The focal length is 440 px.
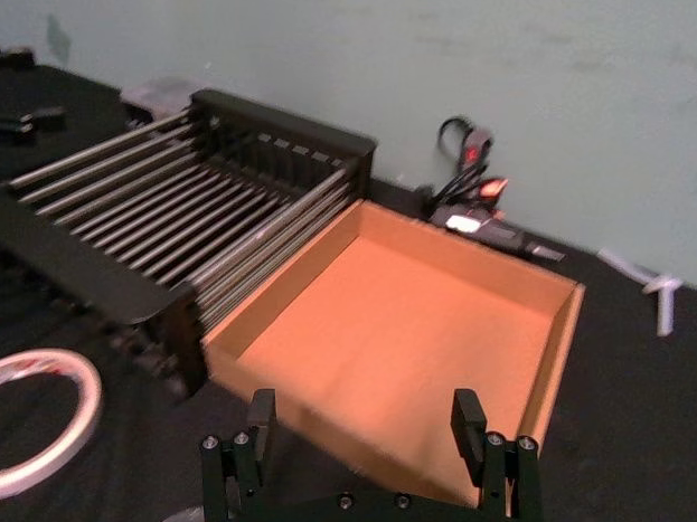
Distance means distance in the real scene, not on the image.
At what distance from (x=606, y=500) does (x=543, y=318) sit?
0.478ft

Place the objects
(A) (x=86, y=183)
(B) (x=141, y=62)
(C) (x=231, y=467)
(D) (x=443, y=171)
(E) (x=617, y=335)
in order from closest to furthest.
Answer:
(C) (x=231, y=467) < (E) (x=617, y=335) < (A) (x=86, y=183) < (D) (x=443, y=171) < (B) (x=141, y=62)

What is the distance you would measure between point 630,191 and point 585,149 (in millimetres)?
54

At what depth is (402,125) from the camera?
0.466 m

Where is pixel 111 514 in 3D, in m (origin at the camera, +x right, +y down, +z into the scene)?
(-0.127, 0.136, 0.231)

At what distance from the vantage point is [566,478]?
0.260m

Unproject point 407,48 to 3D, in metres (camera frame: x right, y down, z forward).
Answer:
(0.056, -0.202, 0.420)

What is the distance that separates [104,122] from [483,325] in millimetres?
557

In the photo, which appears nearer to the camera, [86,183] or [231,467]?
[231,467]

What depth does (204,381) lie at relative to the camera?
29.5 cm

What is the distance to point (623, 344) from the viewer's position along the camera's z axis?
344 mm

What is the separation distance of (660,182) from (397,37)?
266 millimetres

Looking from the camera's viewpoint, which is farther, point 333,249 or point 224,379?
point 333,249

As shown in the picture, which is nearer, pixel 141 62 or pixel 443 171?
pixel 443 171

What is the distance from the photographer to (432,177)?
480 mm

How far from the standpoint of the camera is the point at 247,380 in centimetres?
27.1

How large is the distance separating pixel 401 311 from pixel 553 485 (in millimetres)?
159

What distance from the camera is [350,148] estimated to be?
1.263 feet

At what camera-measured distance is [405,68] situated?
0.431m

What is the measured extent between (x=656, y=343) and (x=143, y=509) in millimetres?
380

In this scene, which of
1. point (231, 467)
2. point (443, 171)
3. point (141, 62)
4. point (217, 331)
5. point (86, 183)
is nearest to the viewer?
point (231, 467)

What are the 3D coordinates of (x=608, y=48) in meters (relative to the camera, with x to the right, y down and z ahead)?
(0.201, -0.164, 0.340)

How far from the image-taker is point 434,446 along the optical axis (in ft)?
0.890
